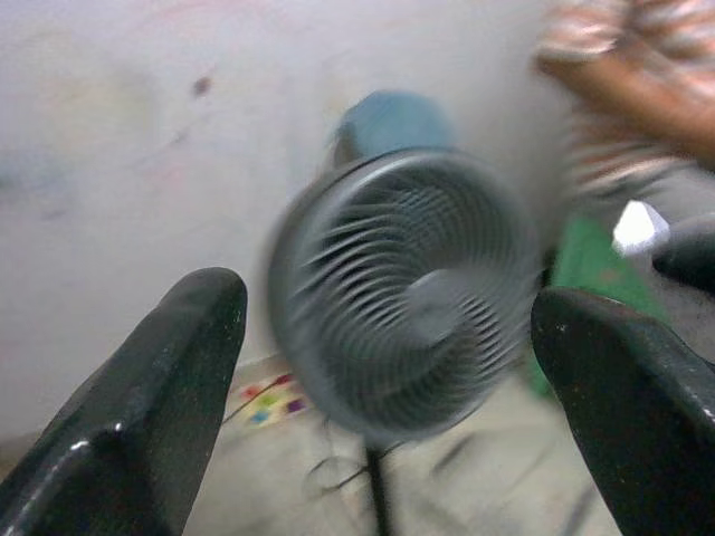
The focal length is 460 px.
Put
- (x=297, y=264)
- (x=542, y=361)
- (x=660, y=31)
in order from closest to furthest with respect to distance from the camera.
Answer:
(x=542, y=361) < (x=297, y=264) < (x=660, y=31)

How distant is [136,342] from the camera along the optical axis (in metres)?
0.067

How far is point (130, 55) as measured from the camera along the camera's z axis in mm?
985

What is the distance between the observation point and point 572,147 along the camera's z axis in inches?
37.65

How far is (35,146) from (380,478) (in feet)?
3.175

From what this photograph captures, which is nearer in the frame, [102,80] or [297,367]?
[297,367]

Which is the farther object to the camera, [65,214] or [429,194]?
[65,214]

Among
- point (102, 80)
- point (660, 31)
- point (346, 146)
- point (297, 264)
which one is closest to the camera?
point (297, 264)

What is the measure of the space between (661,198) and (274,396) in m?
1.042

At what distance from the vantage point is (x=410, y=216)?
37.5 centimetres

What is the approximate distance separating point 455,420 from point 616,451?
1.237 ft

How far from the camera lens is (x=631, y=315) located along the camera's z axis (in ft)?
0.253

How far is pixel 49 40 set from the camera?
3.007 feet

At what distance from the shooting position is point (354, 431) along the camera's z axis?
0.388 m

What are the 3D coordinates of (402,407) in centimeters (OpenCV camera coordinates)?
(3.9, 12.4, 41.1)

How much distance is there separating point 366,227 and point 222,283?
0.883 ft

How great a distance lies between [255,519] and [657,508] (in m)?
1.026

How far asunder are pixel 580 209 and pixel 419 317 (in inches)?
29.43

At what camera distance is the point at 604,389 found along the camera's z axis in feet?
0.248

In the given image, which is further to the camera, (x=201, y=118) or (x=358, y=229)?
(x=201, y=118)

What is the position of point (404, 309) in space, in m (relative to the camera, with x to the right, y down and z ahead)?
(0.038, 0.034, 0.384)

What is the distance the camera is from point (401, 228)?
373 mm

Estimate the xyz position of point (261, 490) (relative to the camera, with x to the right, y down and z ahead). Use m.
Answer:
(-0.216, 0.489, 1.003)
